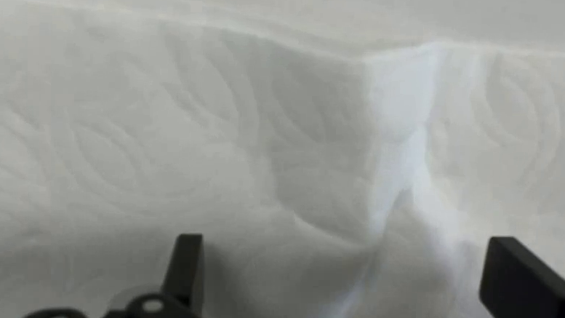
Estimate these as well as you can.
| lens-to-curly lines at (107, 153) distance | 15.9 centimetres |
| pixel (216, 92) z-depth | 15.8 centimetres |
| pixel (49, 232) z-depth | 16.4 centimetres |
| distance from pixel (334, 23) to the curly lines at (107, 153) | 7.7 centimetres |
| pixel (486, 142) depth from viewpoint | 17.5 centimetres |
